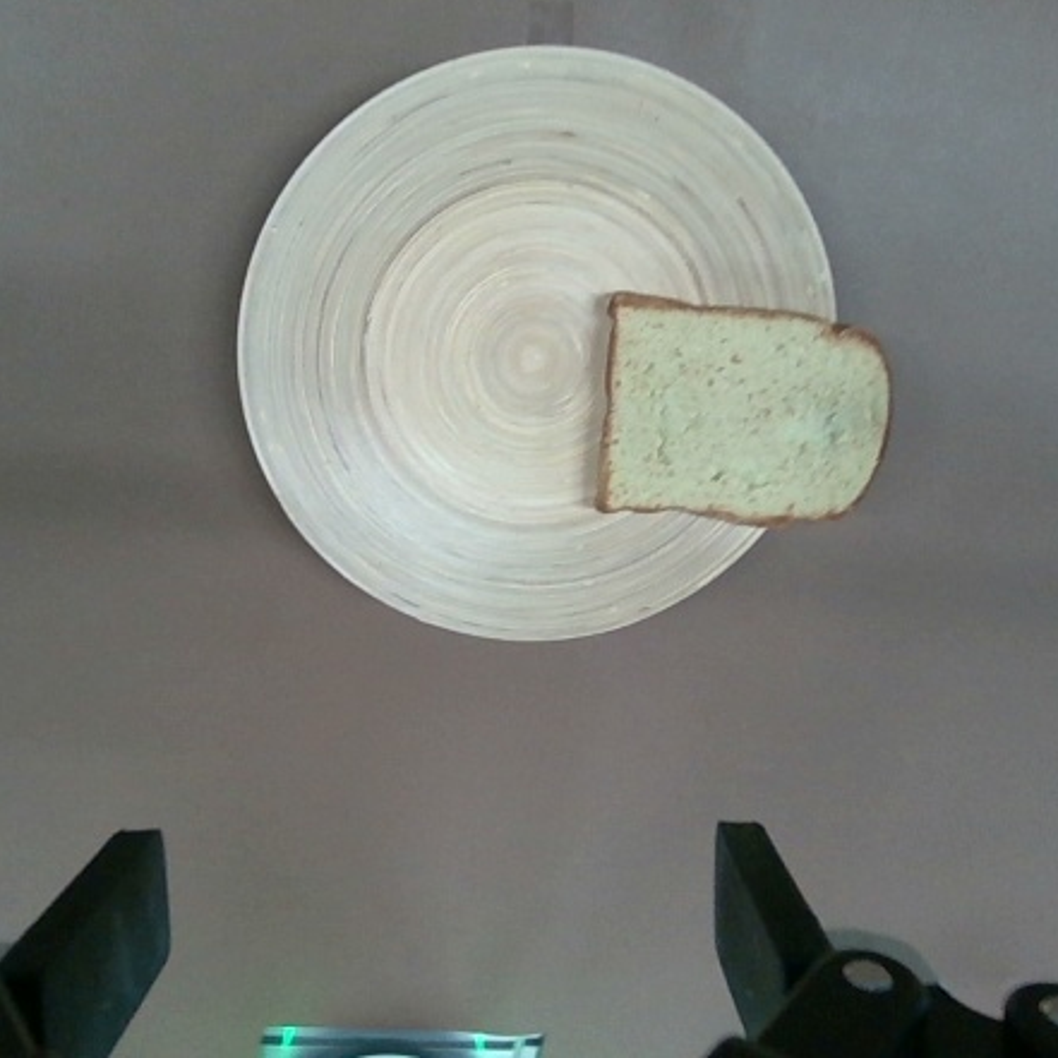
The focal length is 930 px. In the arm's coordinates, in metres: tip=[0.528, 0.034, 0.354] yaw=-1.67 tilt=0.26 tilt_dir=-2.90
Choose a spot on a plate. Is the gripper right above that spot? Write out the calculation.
Plate: at (449, 387)
Going straight down, the gripper lands at: (423, 392)
Error right in the picture ~ 0.014 m
Error up in the picture ~ 0.002 m
Picture right, in the arm's axes = (cos(yaw), sin(yaw)) = (cos(-1.67), sin(-1.67)) = (-0.099, -0.995)
Picture up, in the arm's axes = (-sin(yaw), cos(yaw)) = (0.995, -0.099)
Move = error right * picture right + error up * picture up = 0.014 * (-0.099, -0.995) + 0.002 * (0.995, -0.099) = (0.001, -0.014) m
Goal = tip + move = (0.528, 0.034) + (0.001, -0.014) = (0.529, 0.020) m
Distance to move = sqrt(0.001**2 + (-0.014)**2) = 0.014 m
Lined up (within 0.02 m)? 0.014 < 0.02, so yes
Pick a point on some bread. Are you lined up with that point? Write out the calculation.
Bread: at (737, 411)
Going straight down, the gripper lands at: (423, 392)
Error right in the picture ~ 0.160 m
Error up in the picture ~ -0.007 m
Picture right, in the arm's axes = (cos(yaw), sin(yaw)) = (cos(-1.67), sin(-1.67)) = (-0.099, -0.995)
Picture up, in the arm's axes = (-sin(yaw), cos(yaw)) = (0.995, -0.099)
Move = error right * picture right + error up * picture up = 0.160 * (-0.099, -0.995) + (-0.007) * (0.995, -0.099) = (-0.023, -0.159) m
Goal = tip + move = (0.528, 0.034) + (-0.023, -0.159) = (0.505, -0.125) m
Distance to move = sqrt((-0.023)**2 + (-0.159)**2) = 0.161 m
Lined up (within 0.02 m)? 0.161 >= 0.02, so no
